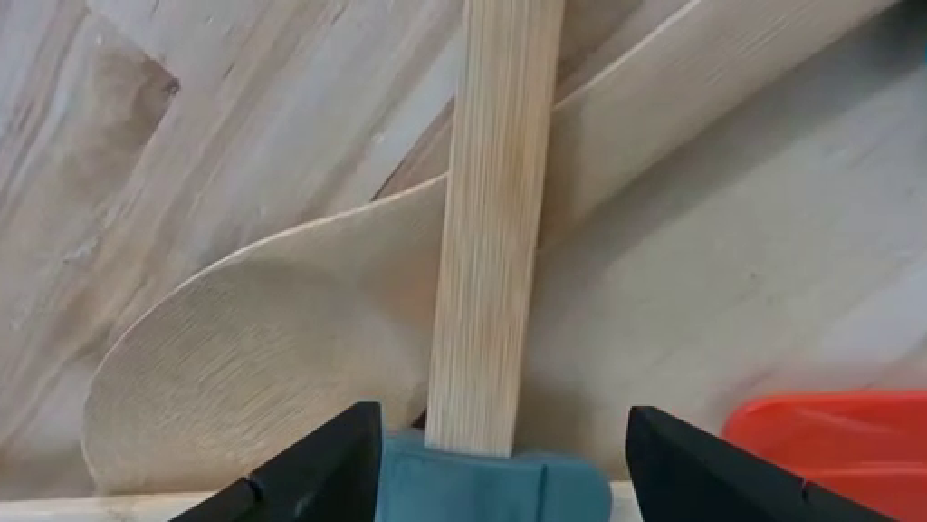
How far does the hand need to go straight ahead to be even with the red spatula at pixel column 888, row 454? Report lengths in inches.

That'd be 0.3 in.

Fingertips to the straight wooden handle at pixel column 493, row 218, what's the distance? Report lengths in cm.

The straight wooden handle at pixel column 493, row 218 is 4.0 cm away.

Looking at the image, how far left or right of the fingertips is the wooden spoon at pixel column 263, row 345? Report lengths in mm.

For the wooden spoon at pixel column 263, row 345: 53 mm left.

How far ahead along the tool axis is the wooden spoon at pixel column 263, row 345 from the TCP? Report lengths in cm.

About 3.1 cm, forward only.

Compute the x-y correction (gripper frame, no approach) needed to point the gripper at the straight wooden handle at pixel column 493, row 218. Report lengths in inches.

To center the straight wooden handle at pixel column 493, row 218 on the tool axis, the gripper moves 0.1 in left and 1.5 in up.

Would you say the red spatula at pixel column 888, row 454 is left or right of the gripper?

From what I can see, right.

